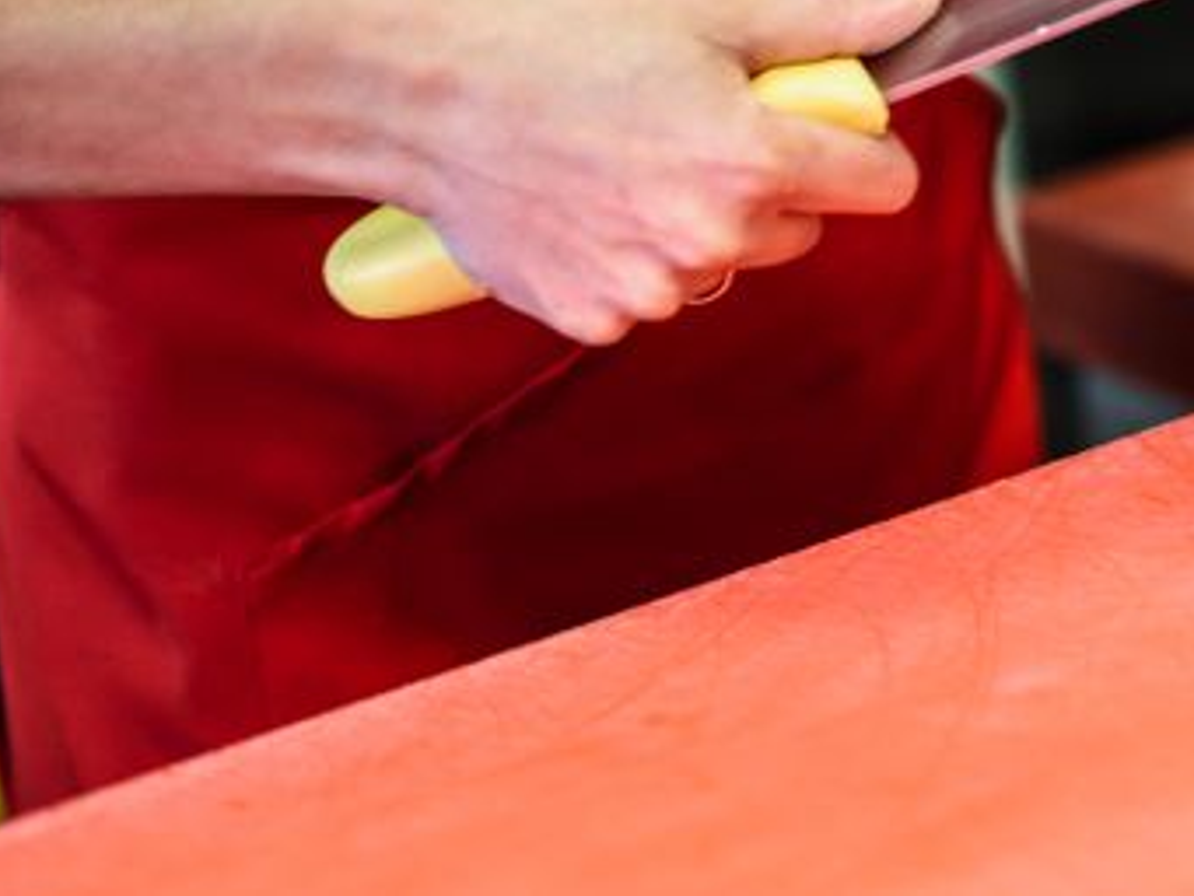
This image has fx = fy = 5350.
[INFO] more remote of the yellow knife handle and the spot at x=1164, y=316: the spot at x=1164, y=316
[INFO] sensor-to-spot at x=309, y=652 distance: 1.34m
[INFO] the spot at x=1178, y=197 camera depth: 1.70m
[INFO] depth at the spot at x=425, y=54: 1.21m
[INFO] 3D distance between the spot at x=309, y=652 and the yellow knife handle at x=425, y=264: 0.17m
